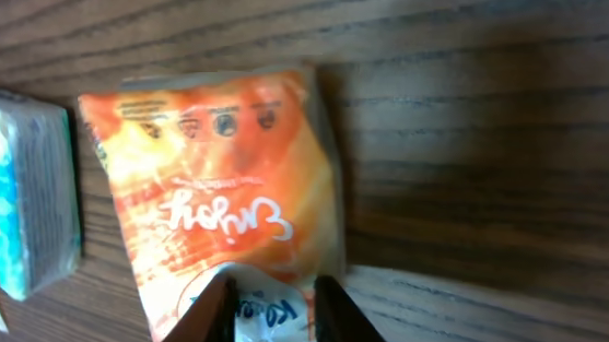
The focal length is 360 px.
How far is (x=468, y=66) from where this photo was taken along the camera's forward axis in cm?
8.0

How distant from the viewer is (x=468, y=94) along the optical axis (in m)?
0.082

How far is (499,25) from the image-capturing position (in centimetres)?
7.6

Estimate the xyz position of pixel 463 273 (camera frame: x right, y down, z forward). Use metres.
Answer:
(0.041, 0.027, 0.095)

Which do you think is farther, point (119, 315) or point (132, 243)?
point (119, 315)

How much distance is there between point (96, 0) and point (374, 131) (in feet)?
0.327

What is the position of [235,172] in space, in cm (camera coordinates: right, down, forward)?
(-1.6, 0.0, 7.9)

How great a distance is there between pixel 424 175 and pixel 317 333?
1.89 inches

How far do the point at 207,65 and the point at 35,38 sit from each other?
0.256 ft

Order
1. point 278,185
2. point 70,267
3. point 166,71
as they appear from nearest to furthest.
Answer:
point 278,185 < point 166,71 < point 70,267

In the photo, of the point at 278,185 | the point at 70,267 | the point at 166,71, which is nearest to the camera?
the point at 278,185

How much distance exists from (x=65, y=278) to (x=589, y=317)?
7.86 inches

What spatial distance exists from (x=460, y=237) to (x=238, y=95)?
2.57 inches

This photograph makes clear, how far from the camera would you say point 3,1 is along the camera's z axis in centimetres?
12.6

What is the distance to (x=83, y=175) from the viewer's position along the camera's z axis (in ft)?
0.455

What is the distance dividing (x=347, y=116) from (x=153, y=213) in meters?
0.055

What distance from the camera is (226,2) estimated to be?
0.314ft

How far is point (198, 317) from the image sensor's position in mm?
68

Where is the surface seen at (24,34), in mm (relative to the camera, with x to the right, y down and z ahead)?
(-107, -52, 127)

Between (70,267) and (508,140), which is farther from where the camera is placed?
(70,267)

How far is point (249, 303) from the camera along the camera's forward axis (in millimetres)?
88

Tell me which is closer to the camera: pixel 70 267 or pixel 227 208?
pixel 227 208

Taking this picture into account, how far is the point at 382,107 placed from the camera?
90mm
